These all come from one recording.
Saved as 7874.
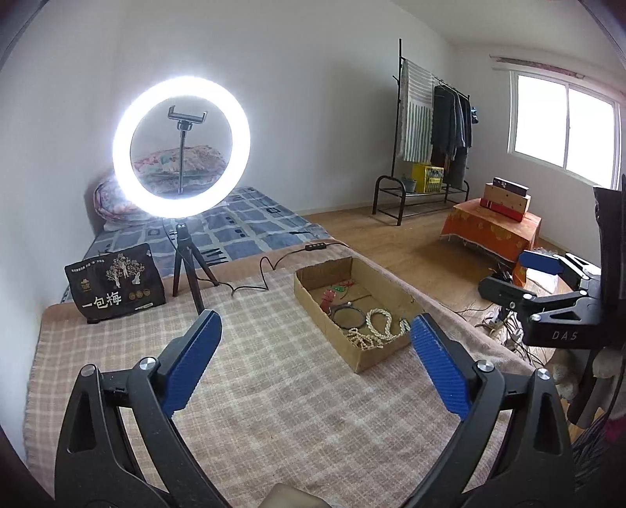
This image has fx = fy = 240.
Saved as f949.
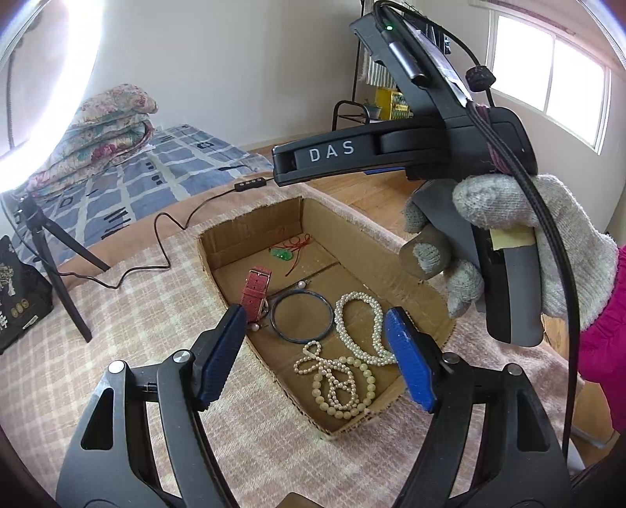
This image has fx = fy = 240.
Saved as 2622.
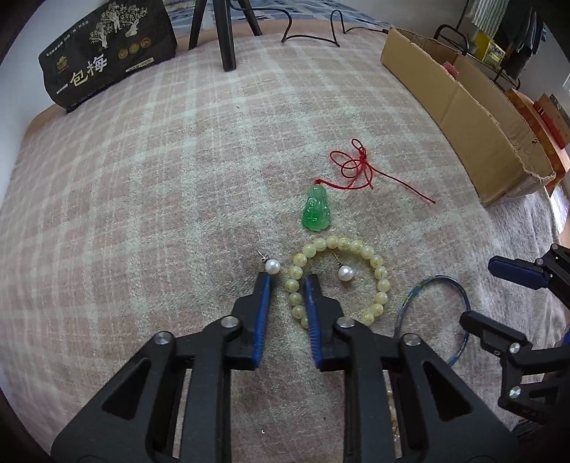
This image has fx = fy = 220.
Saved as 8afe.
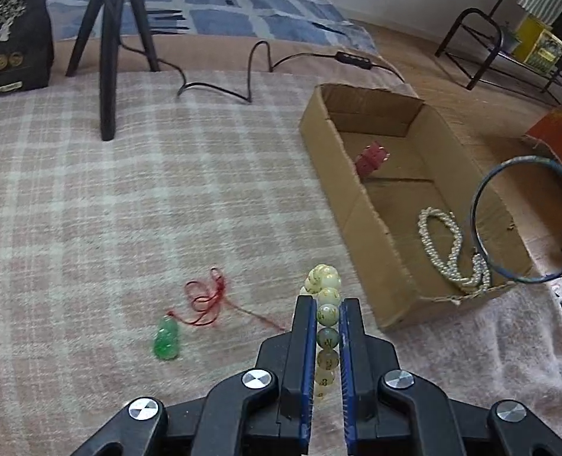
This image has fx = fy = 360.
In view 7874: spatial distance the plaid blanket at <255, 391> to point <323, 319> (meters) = 0.174
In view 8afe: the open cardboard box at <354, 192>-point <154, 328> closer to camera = point <154, 328>
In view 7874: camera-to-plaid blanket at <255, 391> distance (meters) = 0.316
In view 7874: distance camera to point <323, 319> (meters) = 0.413
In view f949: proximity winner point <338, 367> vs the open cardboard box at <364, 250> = point <338, 367>
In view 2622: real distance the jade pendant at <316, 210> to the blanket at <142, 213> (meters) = 0.119
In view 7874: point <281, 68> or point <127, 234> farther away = point <281, 68>
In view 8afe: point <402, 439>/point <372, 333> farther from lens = point <372, 333>
